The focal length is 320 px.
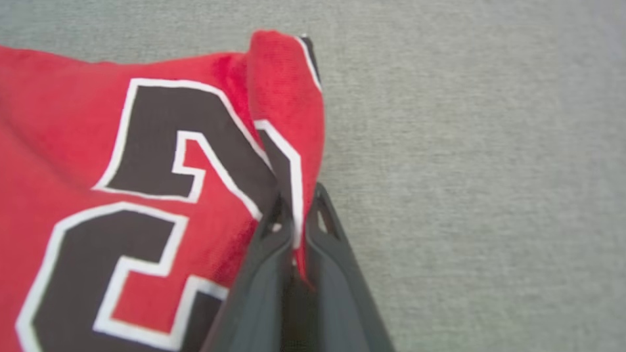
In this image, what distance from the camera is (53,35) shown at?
0.157 m

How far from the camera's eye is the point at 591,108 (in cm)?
15.5

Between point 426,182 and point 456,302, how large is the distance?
4.7cm

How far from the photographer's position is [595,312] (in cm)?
11.8

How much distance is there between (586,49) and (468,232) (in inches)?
5.30

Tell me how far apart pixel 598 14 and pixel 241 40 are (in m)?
0.210

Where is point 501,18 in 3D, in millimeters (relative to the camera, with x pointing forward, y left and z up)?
(178, -105, 88)

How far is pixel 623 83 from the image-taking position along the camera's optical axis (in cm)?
16.3

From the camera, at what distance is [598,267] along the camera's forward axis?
0.406 feet

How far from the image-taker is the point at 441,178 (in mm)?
135

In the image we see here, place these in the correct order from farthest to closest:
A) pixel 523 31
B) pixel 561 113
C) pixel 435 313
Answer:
1. pixel 523 31
2. pixel 561 113
3. pixel 435 313

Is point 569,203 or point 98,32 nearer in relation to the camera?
point 569,203

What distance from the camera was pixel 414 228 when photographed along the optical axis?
12.6 centimetres

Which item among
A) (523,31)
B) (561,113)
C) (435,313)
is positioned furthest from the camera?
(523,31)

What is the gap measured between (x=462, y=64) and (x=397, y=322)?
0.413ft

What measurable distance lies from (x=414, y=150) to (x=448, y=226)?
0.035m

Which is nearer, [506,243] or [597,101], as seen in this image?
[506,243]

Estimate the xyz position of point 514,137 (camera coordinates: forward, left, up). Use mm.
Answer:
(145, -90, 17)

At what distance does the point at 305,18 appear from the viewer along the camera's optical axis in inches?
6.64

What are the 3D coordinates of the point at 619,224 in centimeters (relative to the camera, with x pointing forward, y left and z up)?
(13.0, -12.6, -2.0)

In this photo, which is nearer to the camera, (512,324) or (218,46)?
(512,324)

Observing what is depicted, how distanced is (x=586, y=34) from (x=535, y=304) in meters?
0.158

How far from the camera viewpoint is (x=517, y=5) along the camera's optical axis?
183mm
